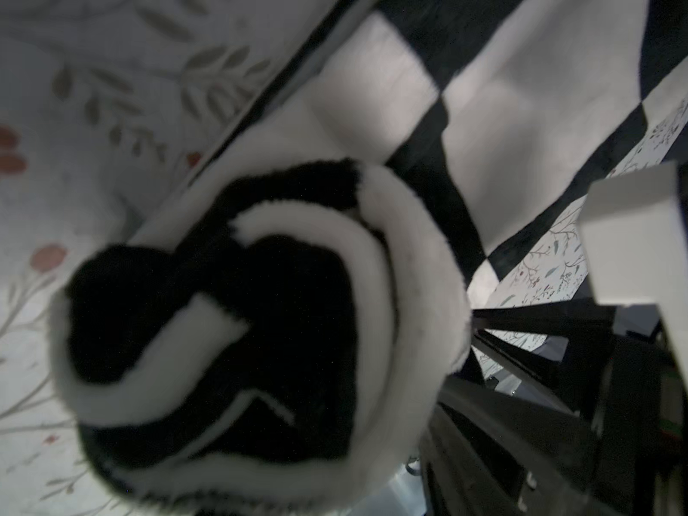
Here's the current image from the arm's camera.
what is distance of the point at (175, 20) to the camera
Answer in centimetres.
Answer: About 7.6 cm from the camera.
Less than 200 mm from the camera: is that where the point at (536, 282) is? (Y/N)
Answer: N
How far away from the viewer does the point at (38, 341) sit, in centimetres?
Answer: Around 9.5 cm.
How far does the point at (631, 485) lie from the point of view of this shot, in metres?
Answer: Depth: 0.077 m.
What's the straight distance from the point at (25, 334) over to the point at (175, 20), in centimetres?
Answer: They're about 9.8 cm apart.
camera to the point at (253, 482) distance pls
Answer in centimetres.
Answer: I'd say 6.6 cm.
